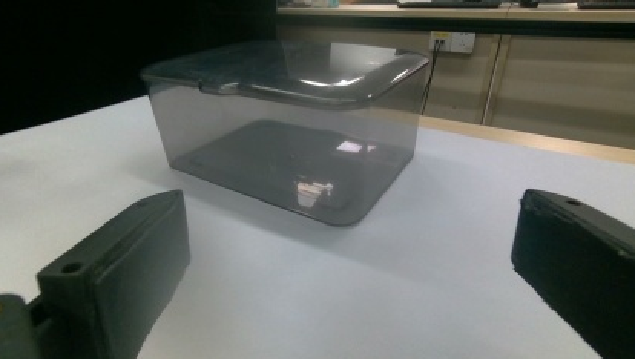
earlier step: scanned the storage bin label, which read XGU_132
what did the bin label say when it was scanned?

XGU_132

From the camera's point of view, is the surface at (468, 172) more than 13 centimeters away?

Yes.

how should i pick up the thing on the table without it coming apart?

hold it by the lower sides rather than the top, since the top may come off.

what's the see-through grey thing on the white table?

a plastic box with a lid

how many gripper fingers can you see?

two

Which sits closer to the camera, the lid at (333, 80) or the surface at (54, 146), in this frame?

The lid at (333, 80).

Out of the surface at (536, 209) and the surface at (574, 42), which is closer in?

The surface at (536, 209).

